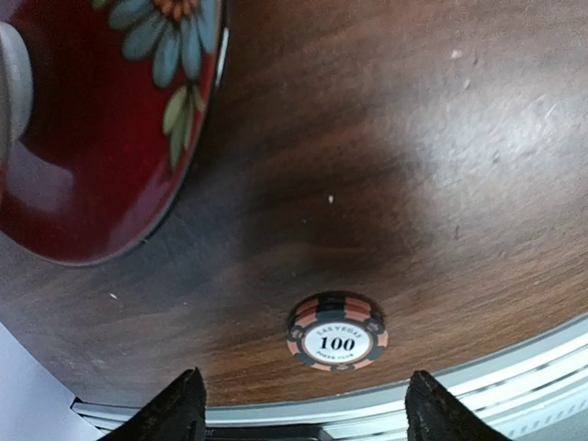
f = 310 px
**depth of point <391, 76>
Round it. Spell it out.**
Seven centimetres

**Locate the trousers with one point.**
Not in view

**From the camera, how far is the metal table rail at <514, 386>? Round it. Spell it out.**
Fourteen centimetres

